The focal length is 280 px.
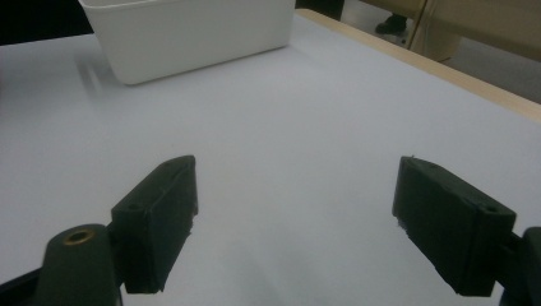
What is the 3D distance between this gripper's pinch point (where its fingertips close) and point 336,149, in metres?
0.170

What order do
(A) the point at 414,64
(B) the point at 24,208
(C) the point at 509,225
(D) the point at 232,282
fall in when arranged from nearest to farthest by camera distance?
(C) the point at 509,225 → (D) the point at 232,282 → (B) the point at 24,208 → (A) the point at 414,64

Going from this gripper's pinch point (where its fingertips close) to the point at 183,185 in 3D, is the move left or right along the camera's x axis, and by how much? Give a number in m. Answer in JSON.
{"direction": "left", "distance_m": 0.035}

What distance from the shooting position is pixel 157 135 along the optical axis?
282 mm

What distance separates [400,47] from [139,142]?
18.70 inches

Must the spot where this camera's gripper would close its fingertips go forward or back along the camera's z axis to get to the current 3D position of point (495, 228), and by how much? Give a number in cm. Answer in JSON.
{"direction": "back", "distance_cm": 4.7}

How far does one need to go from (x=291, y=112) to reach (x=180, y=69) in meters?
0.161

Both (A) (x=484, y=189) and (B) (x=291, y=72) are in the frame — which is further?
(B) (x=291, y=72)

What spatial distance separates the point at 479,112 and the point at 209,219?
331 millimetres

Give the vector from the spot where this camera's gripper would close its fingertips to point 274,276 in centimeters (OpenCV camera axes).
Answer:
(-0.6, 7.5, 7.1)

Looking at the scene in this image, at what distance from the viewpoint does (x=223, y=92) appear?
344 mm

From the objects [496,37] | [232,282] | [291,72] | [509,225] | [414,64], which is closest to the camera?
[509,225]

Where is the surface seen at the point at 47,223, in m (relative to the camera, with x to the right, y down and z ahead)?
(-0.167, 0.053, 0.207)

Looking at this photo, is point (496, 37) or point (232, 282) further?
point (496, 37)

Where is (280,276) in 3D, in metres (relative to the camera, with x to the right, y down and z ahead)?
(0.007, 0.082, 0.183)

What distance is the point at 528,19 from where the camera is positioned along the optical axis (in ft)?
4.006

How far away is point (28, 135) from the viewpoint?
27.6 centimetres

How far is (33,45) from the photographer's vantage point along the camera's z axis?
1.389 feet

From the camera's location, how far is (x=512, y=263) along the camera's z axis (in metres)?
0.063

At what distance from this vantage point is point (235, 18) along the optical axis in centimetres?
36.2

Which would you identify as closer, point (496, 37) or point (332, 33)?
point (332, 33)

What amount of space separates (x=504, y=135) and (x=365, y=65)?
19.4cm

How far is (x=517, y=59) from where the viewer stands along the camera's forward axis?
2013 millimetres

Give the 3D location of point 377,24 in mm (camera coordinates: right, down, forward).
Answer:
(911, -1091, 2350)

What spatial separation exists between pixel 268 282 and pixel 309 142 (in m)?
0.144

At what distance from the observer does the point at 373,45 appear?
509mm

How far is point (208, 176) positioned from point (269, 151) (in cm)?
6.4
